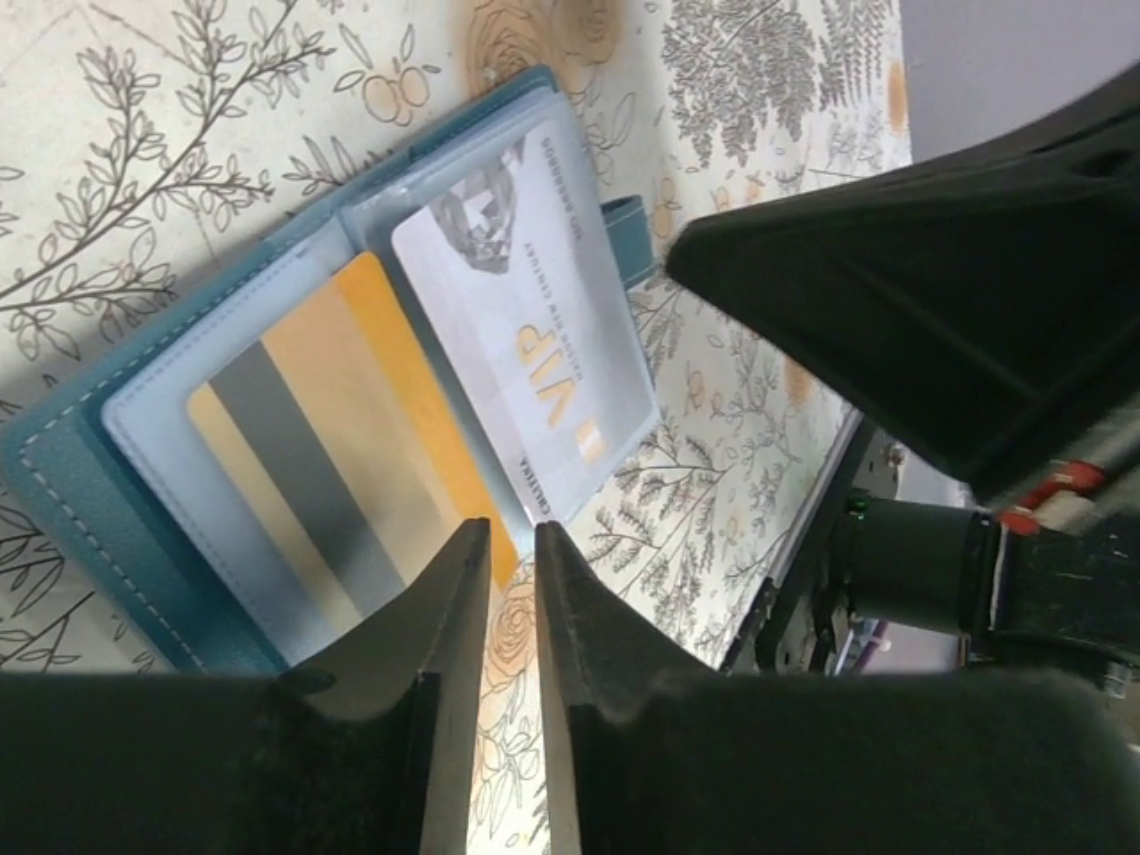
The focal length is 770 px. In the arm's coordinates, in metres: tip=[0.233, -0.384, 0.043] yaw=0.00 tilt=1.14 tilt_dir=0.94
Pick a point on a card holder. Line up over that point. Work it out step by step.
Card holder: at (88, 497)
Where the gripper would land: (395, 515)
Offset right in the image ≈ -0.070 m
Offset up in the image ≈ 0.012 m
Image right, in the arm's axes = (cos(yaw), sin(yaw)) = (cos(0.00), sin(0.00)) = (1.000, 0.000)
Image up, in the arm's axes = (-sin(yaw), cos(yaw)) = (0.000, 1.000)
Move = offset right × image right + offset up × image up = -0.070 × (1.000, 0.000) + 0.012 × (0.000, 1.000) = (-0.070, 0.012) m
Goal = tip + move = (0.233, -0.384) + (-0.070, 0.012) = (0.163, -0.372) m
Distance to move = √((-0.070)² + 0.012²) = 0.071 m
Lined up before moving (within 0.02 m)? 0.071 ≥ 0.02, so no
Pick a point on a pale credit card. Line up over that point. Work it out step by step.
Pale credit card: at (501, 248)
Where the gripper would land: (395, 515)
Offset right in the image ≈ 0.015 m
Offset up in the image ≈ 0.059 m
Image right, in the arm's axes = (cos(yaw), sin(yaw)) = (cos(0.00), sin(0.00)) = (1.000, 0.000)
Image up, in the arm's axes = (-sin(yaw), cos(yaw)) = (0.000, 1.000)
Move = offset right × image right + offset up × image up = 0.015 × (1.000, 0.000) + 0.059 × (0.000, 1.000) = (0.015, 0.059) m
Goal = tip + move = (0.233, -0.384) + (0.015, 0.059) = (0.248, -0.325) m
Distance to move = √(0.015² + 0.059²) = 0.061 m
Lined up before moving (within 0.02 m)? 0.061 ≥ 0.02, so no
